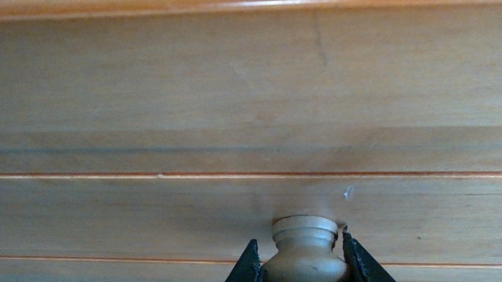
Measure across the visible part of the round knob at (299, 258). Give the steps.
Real span ~ 1.7 cm
Opposite edges: (271, 258), (339, 258)
Span in the image = 339 - 271 = 68 px
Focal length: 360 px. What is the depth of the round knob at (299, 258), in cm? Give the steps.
Distance = focal length * real span / span in the image = 360 * 1.7 / 68 = 9.0 cm
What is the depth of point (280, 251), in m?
0.091
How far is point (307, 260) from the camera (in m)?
0.085
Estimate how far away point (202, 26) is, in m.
0.048
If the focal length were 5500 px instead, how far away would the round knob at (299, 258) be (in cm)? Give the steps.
Distance = focal length * real span / span in the image = 5500 * 1.7 / 68 = 137.5 cm
